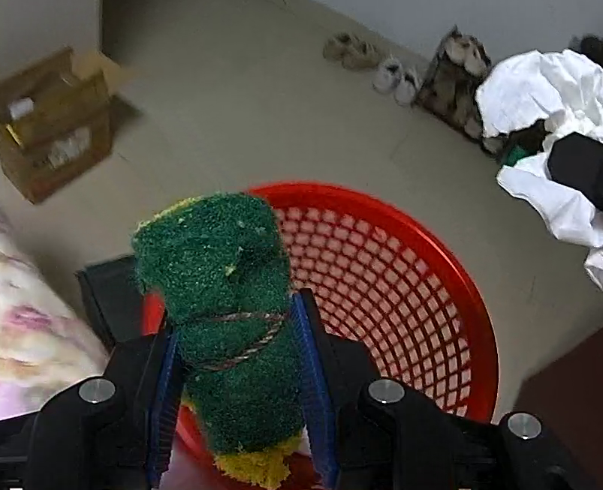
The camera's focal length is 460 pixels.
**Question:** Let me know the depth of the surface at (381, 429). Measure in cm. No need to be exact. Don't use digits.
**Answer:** Eight centimetres.

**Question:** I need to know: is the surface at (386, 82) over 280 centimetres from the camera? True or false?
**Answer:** False.

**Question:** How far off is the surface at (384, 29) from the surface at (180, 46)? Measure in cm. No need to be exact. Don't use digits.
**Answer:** Eighty-five centimetres.

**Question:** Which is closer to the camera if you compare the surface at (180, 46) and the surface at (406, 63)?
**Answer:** The surface at (180, 46).

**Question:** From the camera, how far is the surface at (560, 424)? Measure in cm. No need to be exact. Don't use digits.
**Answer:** Seventy-four centimetres.

